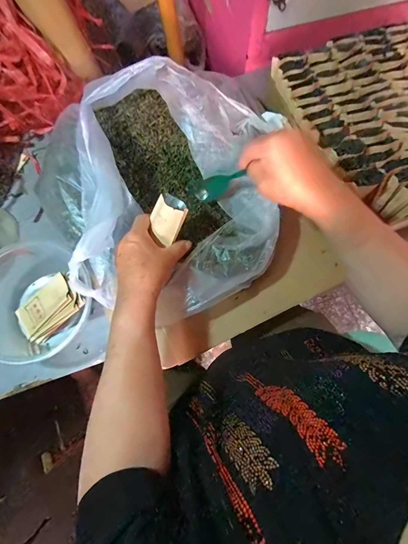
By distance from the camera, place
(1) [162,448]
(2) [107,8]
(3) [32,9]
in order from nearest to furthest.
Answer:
(1) [162,448], (3) [32,9], (2) [107,8]

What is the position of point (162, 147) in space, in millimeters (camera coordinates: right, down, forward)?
(-72, -218, 508)

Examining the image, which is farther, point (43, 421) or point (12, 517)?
point (43, 421)

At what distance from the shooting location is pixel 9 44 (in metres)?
0.451

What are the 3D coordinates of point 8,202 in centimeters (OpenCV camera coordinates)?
(-34.6, -12.2, 51.3)

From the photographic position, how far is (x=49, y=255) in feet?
1.637

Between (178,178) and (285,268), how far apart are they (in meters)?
0.236

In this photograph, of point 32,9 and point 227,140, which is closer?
point 227,140

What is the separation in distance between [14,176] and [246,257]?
0.446m

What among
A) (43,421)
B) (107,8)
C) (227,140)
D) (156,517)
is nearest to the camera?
(156,517)

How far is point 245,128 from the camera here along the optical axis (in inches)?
16.43

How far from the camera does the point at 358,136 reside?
0.440 meters

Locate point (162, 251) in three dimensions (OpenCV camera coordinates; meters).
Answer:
(-0.054, -0.027, 0.375)

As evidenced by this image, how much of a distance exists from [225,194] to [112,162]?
0.173 metres

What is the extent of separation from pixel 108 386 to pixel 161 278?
5.14 inches

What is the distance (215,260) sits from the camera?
426mm

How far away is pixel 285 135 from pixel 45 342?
17.20 inches

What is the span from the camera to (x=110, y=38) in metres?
0.802

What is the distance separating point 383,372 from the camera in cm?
23.6

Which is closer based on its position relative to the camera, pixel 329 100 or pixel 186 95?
pixel 186 95

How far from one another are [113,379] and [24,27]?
556mm

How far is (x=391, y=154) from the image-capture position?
0.430 metres

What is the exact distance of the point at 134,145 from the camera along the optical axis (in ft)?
1.669
